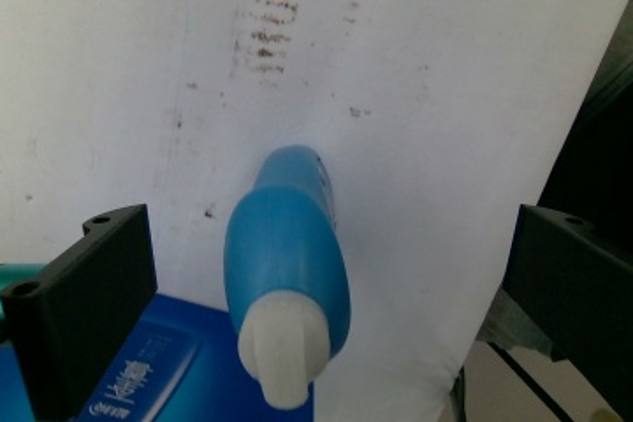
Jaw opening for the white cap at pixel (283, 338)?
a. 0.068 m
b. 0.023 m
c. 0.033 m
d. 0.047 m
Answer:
c
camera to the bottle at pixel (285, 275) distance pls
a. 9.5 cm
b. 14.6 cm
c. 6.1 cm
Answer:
b
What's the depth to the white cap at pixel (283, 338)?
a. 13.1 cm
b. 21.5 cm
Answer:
a
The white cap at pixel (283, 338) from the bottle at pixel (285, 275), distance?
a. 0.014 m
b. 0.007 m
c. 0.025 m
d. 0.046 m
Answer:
c
